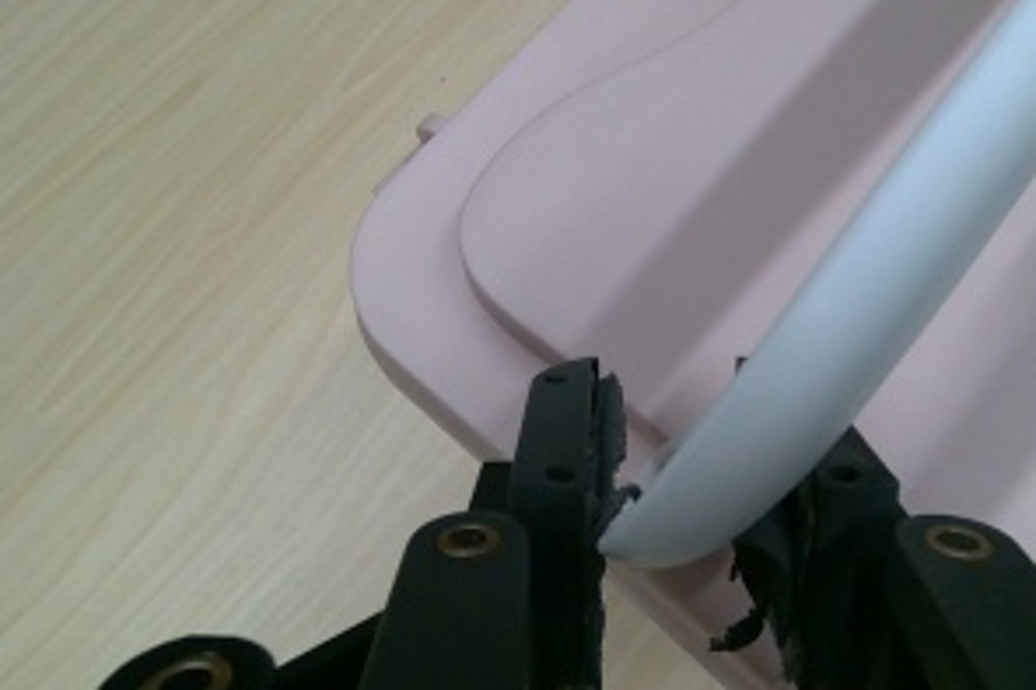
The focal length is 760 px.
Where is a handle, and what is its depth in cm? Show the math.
Location: (890, 264)
Opposite edges: (849, 226), (943, 299)
Apparent size = √((943 − 849)² + (299 − 226)²) = 119 px
True size ≈ 1.1 cm
Distance from the camera = focal length × true size / apparent size = 760 × 1.1 / 119 = 7.0 cm
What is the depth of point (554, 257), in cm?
14.7
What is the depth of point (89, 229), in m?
0.317
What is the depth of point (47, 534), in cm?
28.5
